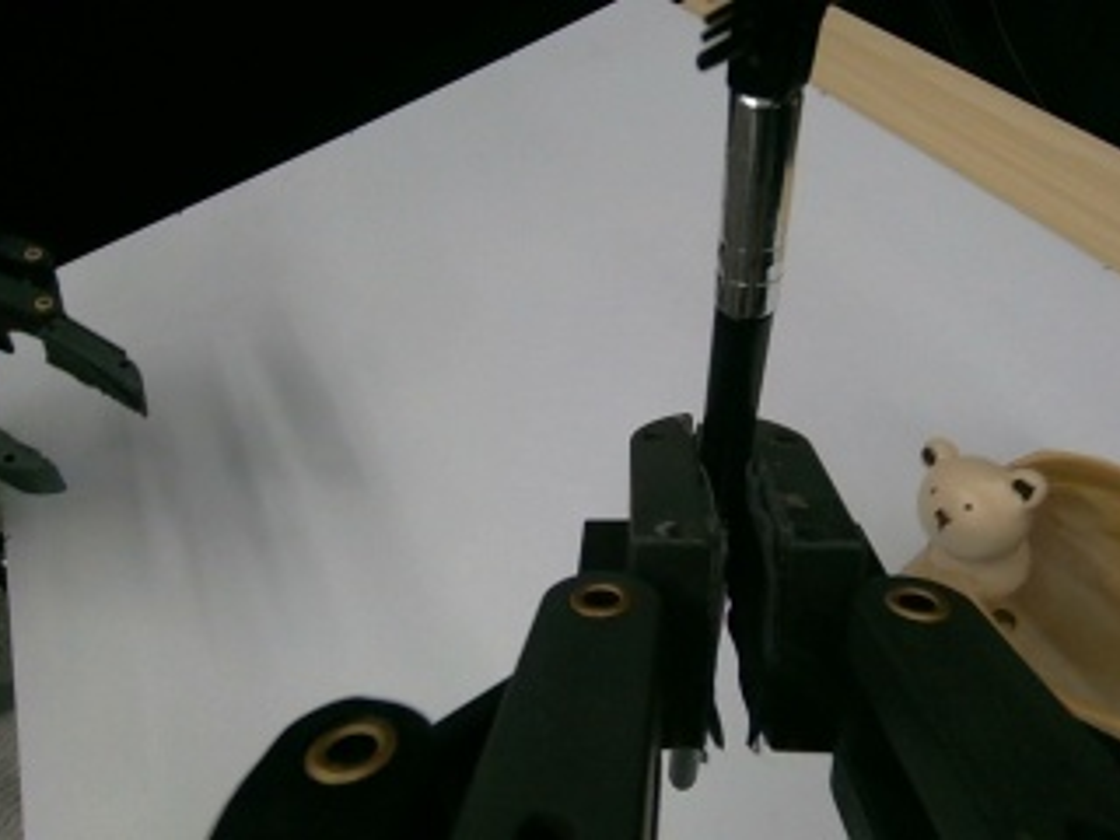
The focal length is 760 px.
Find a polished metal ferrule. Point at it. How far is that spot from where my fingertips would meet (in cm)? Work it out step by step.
Where the fingertips would meet: at (696, 464), depth ≈ 11.2 cm
Polished metal ferrule: at (764, 117), depth ≈ 6.9 cm
Forward = object depth - fingertip depth = 6.9 - 11.2 = -4.3 cm
Right of the fingertips ≈ 0.3 cm
Down from the fingertips ≈ -3.4 cm
Total distance = √(forward² + right² + down²) = √((-4.3)² + 0.3² + (-3.4)²) = 5.5 cm
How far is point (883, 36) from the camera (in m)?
0.51
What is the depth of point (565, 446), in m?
0.34
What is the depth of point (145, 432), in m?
0.40
